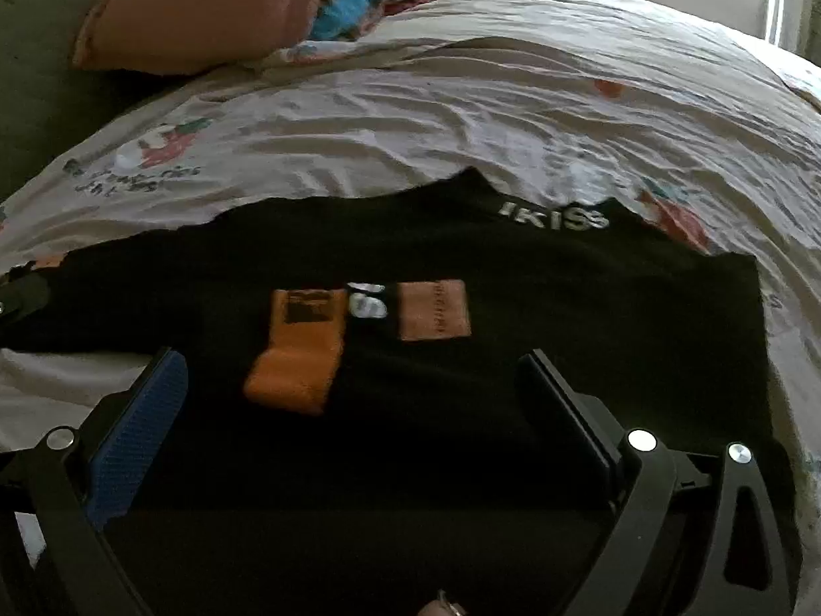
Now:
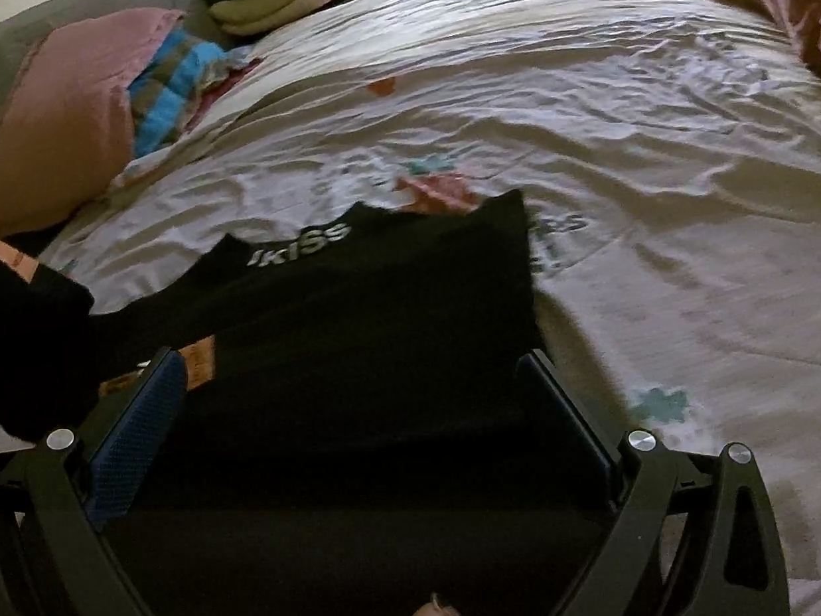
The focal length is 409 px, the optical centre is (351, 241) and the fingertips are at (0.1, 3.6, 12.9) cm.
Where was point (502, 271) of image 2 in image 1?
[739, 323]
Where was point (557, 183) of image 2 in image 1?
[764, 261]
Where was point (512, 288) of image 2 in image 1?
[745, 339]
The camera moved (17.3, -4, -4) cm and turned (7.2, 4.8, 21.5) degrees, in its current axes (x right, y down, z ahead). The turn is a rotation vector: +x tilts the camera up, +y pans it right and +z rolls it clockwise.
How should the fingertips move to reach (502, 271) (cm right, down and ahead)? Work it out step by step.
Same point in image 1: (739, 323)
Lens distortion: too large to triangulate
Depth by eye ≈ 23.2 cm
Right of the camera ≈ 9.0 cm
Down from the camera ≈ 1.8 cm
Offset = (right, down, depth) - fingertips = (9.0, 1.8, 23.2) - (0.1, 3.6, 12.9) = (8.9, -1.8, 10.3) cm
Would closing now pinch that exact spot? no
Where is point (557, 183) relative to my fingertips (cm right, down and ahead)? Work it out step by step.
Same point in image 1: (764, 261)
Lens distortion: too large to triangulate
Depth by eye ≈ 29.4 cm
Right of the camera ≈ 16.4 cm
Down from the camera ≈ -4.6 cm
Offset = (right, down, depth) - fingertips = (16.4, -4.6, 29.4) - (0.1, 3.6, 12.9) = (16.3, -8.2, 16.5) cm
Would closing now pinch that exact spot? no
